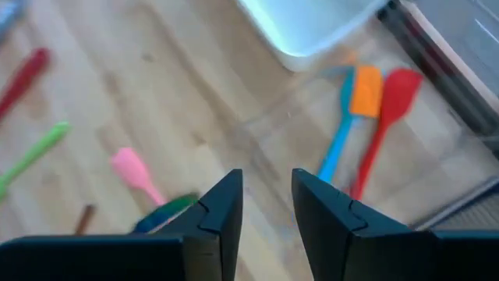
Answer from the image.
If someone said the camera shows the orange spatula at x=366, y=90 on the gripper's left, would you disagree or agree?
disagree
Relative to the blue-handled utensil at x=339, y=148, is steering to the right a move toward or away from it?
toward
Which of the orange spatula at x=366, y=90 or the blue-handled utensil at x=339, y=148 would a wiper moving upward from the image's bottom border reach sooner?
the blue-handled utensil
